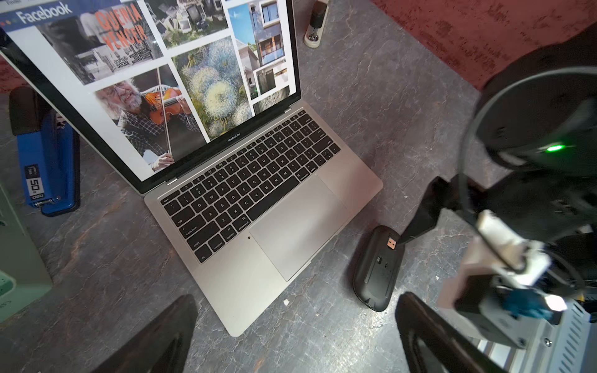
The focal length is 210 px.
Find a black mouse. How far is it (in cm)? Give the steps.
Location: (378, 271)
Endpoints: (365, 305), (389, 228)
Span in the image = sqrt((389 - 365)**2 + (305 - 228)**2) = 81 px
Physical span ~ 10.9 cm
Distance = focal length * physical span / span in the image = 210 * 10.9 / 81 = 28.3 cm
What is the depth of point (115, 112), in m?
0.23
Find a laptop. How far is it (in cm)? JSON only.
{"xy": [291, 222], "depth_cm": 30.9}
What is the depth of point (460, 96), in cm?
50.2
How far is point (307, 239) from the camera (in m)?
0.30
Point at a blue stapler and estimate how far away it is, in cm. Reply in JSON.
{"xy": [48, 161], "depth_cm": 25.7}
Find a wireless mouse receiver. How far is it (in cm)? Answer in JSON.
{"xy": [391, 242], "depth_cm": 30.8}
